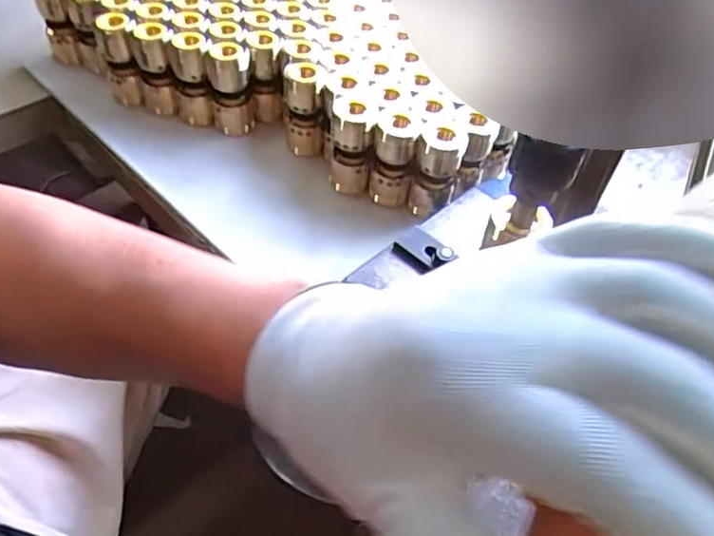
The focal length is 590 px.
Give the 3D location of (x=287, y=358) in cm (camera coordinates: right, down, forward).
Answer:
(-2.3, 3.0, 19.9)

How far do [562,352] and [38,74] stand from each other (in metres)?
0.712

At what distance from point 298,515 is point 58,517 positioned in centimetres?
62.0

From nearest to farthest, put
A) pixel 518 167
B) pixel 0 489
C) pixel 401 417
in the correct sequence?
pixel 401 417 → pixel 518 167 → pixel 0 489

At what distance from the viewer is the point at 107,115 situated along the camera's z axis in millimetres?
645

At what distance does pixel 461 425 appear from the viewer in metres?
0.142

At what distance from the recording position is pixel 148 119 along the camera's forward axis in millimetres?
646

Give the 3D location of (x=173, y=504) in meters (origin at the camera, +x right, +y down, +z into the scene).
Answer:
(-0.349, 0.449, 1.142)

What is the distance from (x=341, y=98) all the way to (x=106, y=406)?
37.4cm

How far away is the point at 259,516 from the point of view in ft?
3.647

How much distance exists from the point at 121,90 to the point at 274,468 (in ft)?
2.512

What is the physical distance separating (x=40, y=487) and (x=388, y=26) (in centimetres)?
56.6

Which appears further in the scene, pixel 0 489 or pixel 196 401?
pixel 196 401

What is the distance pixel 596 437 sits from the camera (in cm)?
12.9

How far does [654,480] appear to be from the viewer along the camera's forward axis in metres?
0.125

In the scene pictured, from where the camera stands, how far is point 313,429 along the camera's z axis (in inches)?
7.14

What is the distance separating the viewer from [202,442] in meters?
1.193

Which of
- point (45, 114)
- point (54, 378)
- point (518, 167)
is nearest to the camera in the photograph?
point (518, 167)

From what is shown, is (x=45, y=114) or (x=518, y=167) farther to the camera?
(x=45, y=114)

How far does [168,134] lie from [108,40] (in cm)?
10.4

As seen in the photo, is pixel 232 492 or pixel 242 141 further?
pixel 232 492

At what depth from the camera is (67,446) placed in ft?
1.852

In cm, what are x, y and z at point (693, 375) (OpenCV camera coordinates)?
(7.5, 2.4, 13.0)
